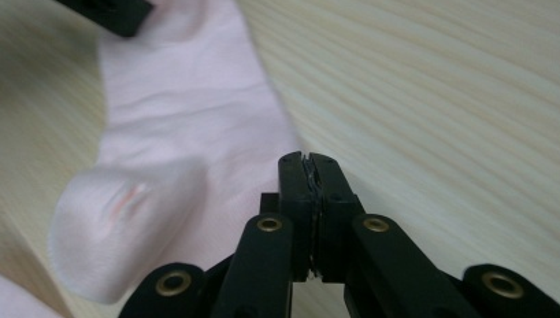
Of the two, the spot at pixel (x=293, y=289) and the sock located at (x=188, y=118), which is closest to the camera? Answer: the spot at pixel (x=293, y=289)
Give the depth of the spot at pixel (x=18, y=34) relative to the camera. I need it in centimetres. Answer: about 18.0 cm
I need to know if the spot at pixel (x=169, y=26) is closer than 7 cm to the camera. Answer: nope
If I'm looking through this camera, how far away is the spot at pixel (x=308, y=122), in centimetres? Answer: about 14.1 cm
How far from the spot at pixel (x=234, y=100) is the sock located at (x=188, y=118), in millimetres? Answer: about 26 mm
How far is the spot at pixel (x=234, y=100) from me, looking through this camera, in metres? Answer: about 0.148 m
